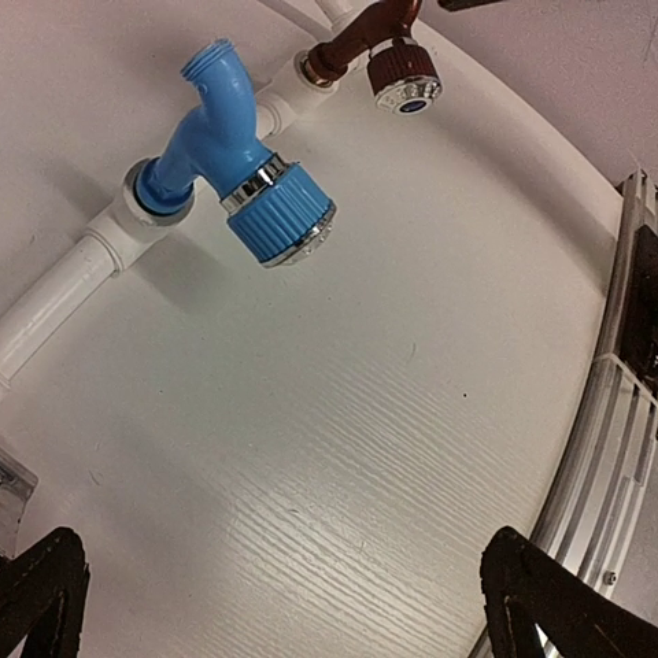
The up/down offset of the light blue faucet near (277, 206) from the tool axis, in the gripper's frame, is 0.05 m up.
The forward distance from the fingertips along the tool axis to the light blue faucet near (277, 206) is 0.11 m.
